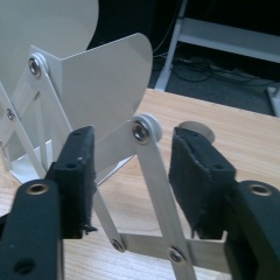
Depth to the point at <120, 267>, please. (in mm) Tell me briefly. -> The point at <120, 267> sits 202 millimeters from the camera.
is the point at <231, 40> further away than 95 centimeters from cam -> Yes.
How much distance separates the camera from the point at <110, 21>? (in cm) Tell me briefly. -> Measured from the camera, the point at <110, 21> is 157.8 centimeters away.
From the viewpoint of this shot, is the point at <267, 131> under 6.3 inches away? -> No.
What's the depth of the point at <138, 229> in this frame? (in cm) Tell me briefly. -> Measured from the camera, the point at <138, 229> is 22.9 centimeters away.
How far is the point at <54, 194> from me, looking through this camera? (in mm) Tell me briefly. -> The camera sees the point at <54, 194> at a depth of 65 millimeters.
